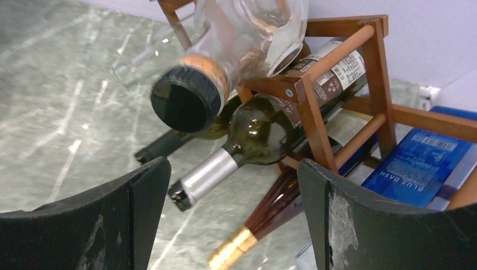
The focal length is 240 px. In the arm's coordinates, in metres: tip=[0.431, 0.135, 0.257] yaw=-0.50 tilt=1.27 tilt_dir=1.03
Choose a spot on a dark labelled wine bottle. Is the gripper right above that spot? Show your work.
Dark labelled wine bottle: pixel (265, 129)
Where the gripper would land: (219, 207)
Offset right in the picture ≈ 0.038 m
Offset up in the picture ≈ 0.058 m
Picture right, in the arm's axes = (cos(yaw), sin(yaw)) = (cos(-0.50), sin(-0.50)) = (0.878, -0.479)
Picture up, in the arm's axes = (-sin(yaw), cos(yaw)) = (0.479, 0.878)
Move = offset right × picture right + offset up × picture up = 0.038 × (0.878, -0.479) + 0.058 × (0.479, 0.878) = (0.061, 0.033) m
New position = tip + move = (0.431, 0.135) + (0.061, 0.033) = (0.492, 0.168) m
Length of the move = √(0.061² + 0.033²) = 0.069 m
Lined up (within 0.02 m)? 0.069 ≥ 0.02, so no
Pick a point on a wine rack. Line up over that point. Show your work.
Wine rack: pixel (365, 29)
Where the gripper would land: (219, 207)
Offset right in the picture ≈ 0.125 m
Offset up in the picture ≈ 0.141 m
Picture right, in the arm's axes = (cos(yaw), sin(yaw)) = (cos(-0.50), sin(-0.50)) = (0.878, -0.479)
Picture up, in the arm's axes = (-sin(yaw), cos(yaw)) = (0.479, 0.878)
Move = offset right × picture right + offset up × picture up = 0.125 × (0.878, -0.479) + 0.141 × (0.479, 0.878) = (0.177, 0.064) m
New position = tip + move = (0.431, 0.135) + (0.177, 0.064) = (0.608, 0.199) m
Length of the move = √(0.177² + 0.064²) = 0.188 m
Lined up already (within 0.02 m)? 0.188 ≥ 0.02, so no
